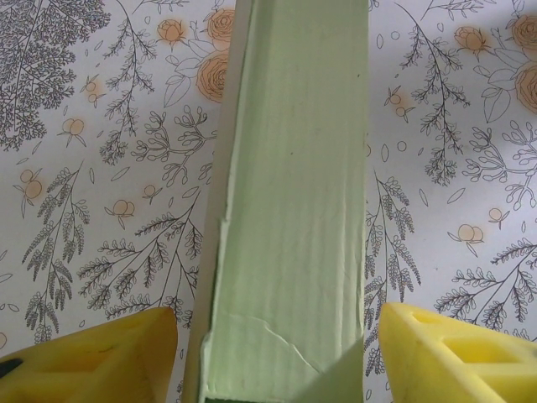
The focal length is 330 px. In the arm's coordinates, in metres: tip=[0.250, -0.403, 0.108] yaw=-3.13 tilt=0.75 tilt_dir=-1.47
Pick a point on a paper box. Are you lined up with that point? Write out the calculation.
Paper box: pixel (277, 329)
Going straight down, the gripper lands at: (277, 321)
Error right in the image ≈ 0.001 m
Error up in the image ≈ -0.001 m
Image right, in the arm's axes = (cos(yaw), sin(yaw)) = (cos(-3.13), sin(-3.13)) = (-1.000, -0.012)
Image up, in the arm's axes = (-sin(yaw), cos(yaw)) = (0.012, -1.000)
Move = error right × image right + error up × image up = 0.001 × (-1.000, -0.012) + (-0.001) × (0.012, -1.000) = (-0.001, 0.001) m
Target = tip + move = (0.250, -0.403) + (-0.001, 0.001) = (0.249, -0.402) m
Length of the move = √((-0.001)² + 0.001²) = 0.001 m
Lined up (within 0.02 m)? 0.001 < 0.02, so yes
